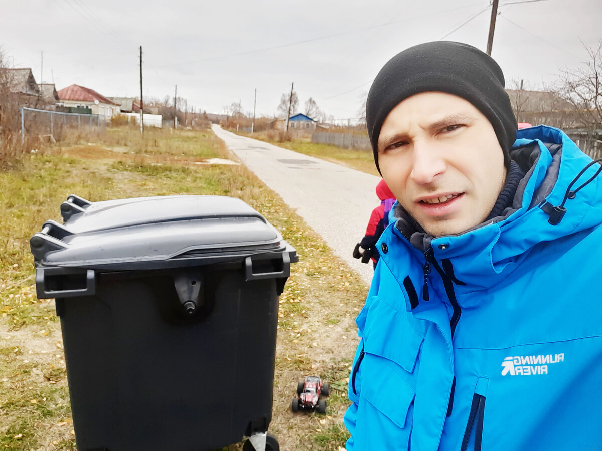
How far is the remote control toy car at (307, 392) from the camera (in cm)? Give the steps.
Endpoints: (310, 375), (310, 411)
Real size ~ 23.6 cm
Size in the image = 411 - 375 = 36 px
Focal length ~ 420 px
Distance from the camera = focal length * real size / size in the image = 420 * 23.6 / 36 = 275.3 cm
